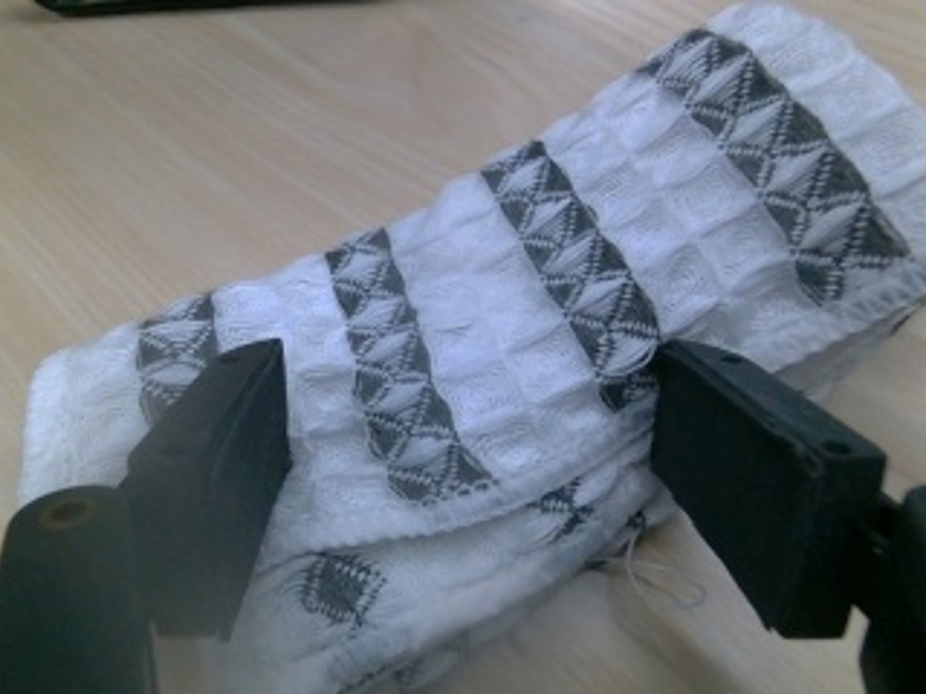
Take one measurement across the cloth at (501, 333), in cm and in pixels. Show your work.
Real span ≈ 7.0 cm
Endpoints: (434, 202), (615, 554)
Apparent span = √((615 − 434)² + (554 − 202)²) = 396 px
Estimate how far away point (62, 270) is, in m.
0.15
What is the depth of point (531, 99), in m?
0.16
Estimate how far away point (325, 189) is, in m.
0.15
